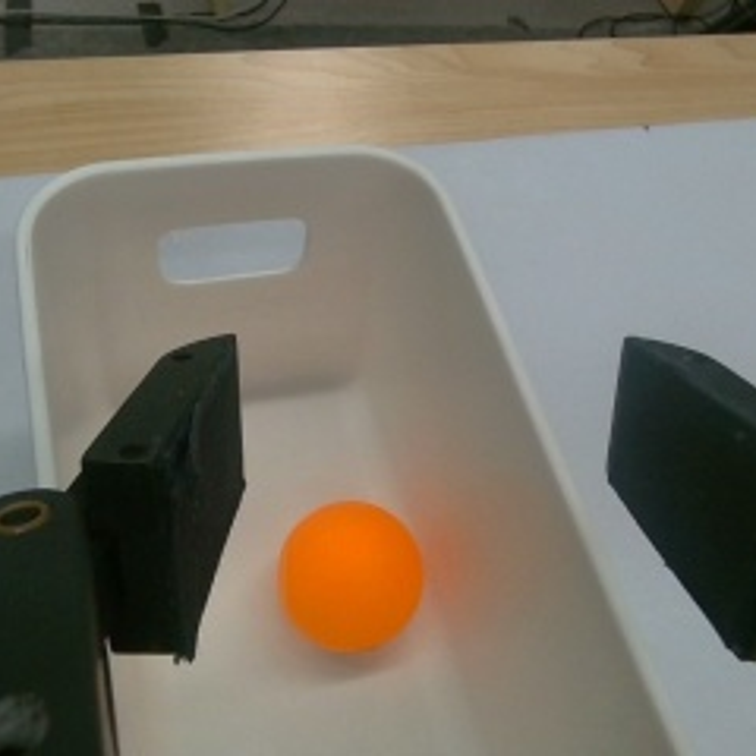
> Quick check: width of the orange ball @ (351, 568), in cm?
4.2
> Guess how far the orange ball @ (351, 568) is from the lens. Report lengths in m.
0.198
